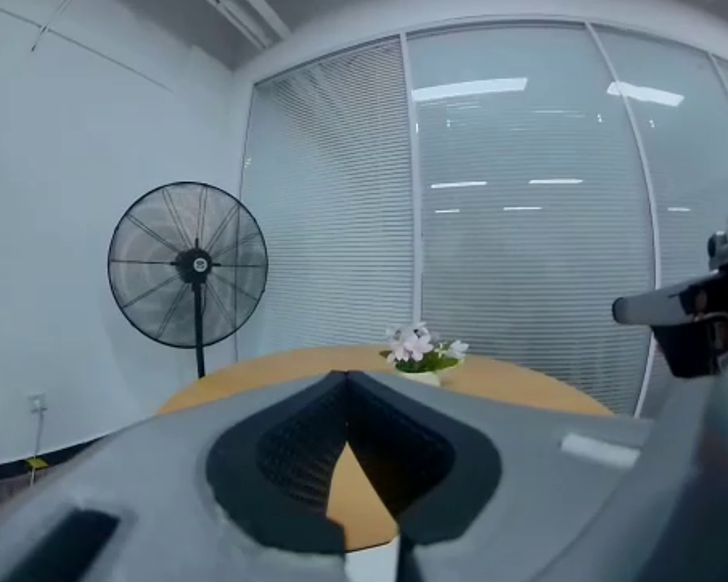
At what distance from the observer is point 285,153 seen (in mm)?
1201

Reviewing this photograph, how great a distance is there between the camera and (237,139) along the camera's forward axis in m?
1.284

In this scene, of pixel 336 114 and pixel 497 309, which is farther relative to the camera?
pixel 336 114

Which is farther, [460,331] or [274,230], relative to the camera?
[274,230]

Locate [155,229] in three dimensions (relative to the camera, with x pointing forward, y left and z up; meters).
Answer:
(0.804, 0.896, 0.239)

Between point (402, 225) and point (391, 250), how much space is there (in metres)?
0.119

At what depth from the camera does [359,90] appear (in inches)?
40.80

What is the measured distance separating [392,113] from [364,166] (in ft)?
1.037

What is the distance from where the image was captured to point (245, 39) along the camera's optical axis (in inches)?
48.19

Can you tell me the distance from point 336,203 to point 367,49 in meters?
0.985

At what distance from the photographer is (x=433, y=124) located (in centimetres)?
94.8

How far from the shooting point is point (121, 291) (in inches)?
27.76

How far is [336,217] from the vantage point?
44.67 inches

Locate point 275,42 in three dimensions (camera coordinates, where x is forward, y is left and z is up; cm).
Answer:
(115.4, 63.0, 181.5)

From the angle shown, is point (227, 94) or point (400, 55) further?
point (227, 94)

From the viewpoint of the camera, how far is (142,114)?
77.9 centimetres

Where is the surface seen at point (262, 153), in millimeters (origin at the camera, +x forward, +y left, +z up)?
(1250, 617, 831)

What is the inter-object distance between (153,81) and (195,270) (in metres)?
1.187

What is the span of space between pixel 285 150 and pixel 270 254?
24.37 inches

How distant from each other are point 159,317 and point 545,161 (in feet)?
5.914

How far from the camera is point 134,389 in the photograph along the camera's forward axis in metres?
0.964
